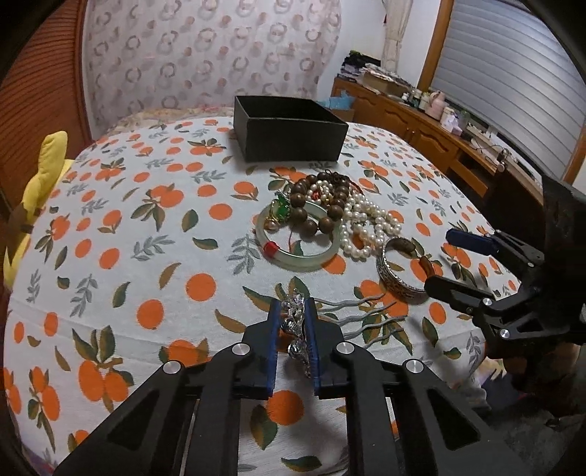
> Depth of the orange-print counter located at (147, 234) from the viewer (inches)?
That's 6.3in.
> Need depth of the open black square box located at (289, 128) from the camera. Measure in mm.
Its depth is about 229mm.
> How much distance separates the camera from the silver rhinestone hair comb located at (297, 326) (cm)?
Around 11.8cm.
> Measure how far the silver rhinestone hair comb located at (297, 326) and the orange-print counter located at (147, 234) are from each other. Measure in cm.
Approximately 14.2cm.
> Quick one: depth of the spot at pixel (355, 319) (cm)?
Depth: 14.6cm.
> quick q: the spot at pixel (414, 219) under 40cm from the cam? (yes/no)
Yes.
